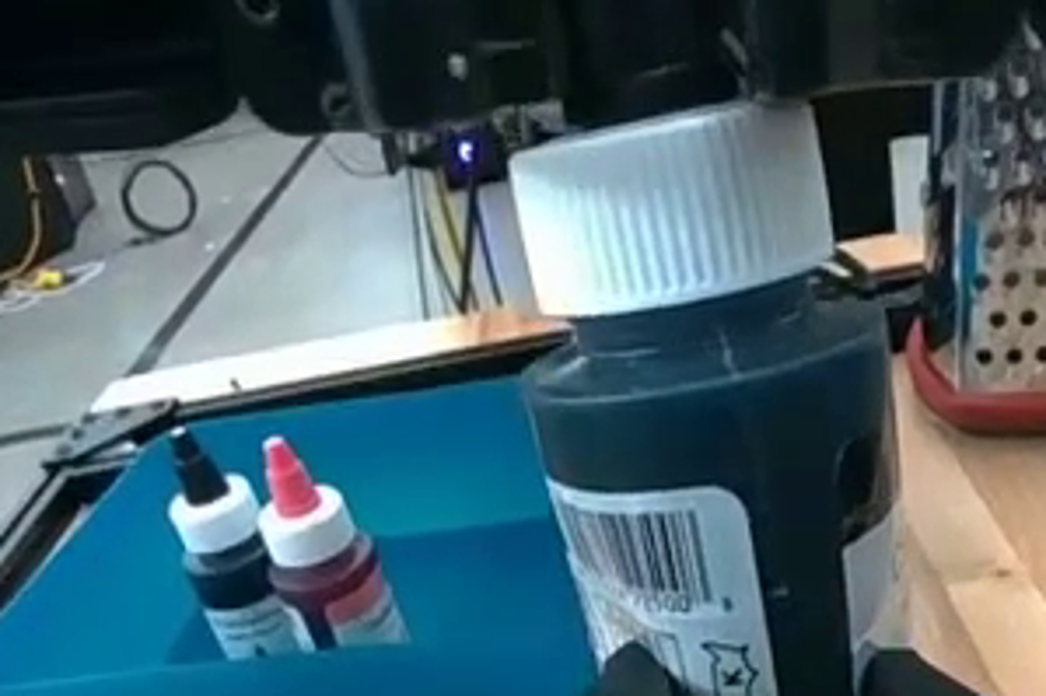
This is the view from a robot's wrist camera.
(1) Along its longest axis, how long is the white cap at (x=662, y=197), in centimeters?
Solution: It's about 2.6 cm long.
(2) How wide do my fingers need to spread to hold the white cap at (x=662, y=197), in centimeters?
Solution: Close to 1.5 cm.
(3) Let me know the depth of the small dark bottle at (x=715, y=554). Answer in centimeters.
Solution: 9.5 cm, roughly.
